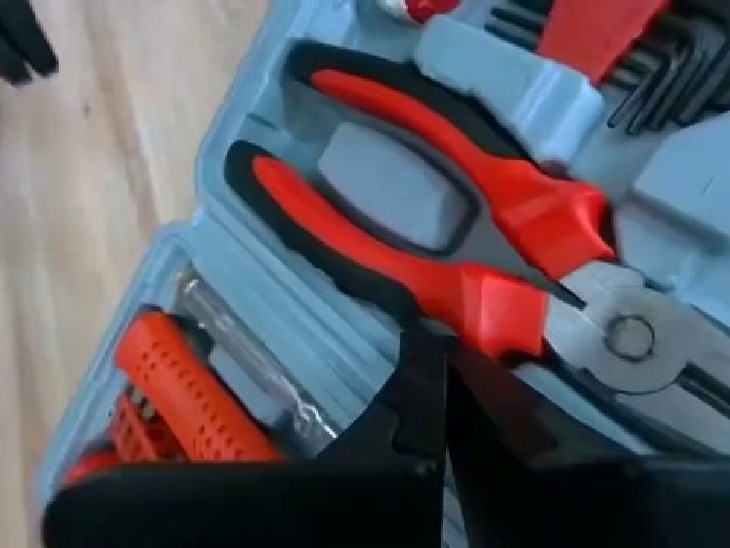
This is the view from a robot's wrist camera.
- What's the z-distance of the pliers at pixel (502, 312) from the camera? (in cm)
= 9.9
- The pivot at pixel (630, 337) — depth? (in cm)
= 9.0
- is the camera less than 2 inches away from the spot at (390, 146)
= No
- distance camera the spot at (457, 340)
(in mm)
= 99
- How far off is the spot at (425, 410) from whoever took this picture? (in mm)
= 69
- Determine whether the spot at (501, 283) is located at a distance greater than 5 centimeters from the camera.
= Yes
